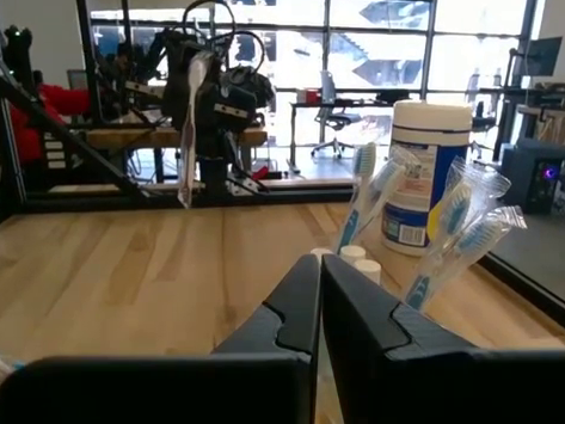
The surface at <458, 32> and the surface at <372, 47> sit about 0.97m from each other.
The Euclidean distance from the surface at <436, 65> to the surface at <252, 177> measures 4.42m.
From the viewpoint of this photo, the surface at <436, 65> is 4.48m away.
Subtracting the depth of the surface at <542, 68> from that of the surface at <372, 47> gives 0.98m.
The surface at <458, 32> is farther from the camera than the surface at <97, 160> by 3.63m.
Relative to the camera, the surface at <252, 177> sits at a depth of 0.83m.
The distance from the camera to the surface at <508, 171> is 3.34m.
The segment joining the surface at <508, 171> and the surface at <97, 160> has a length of 3.52m.
